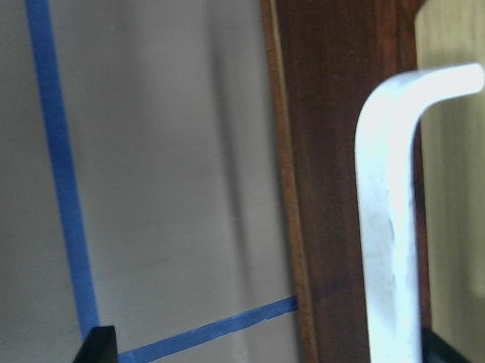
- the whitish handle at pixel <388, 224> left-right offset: 3.3 cm to the right
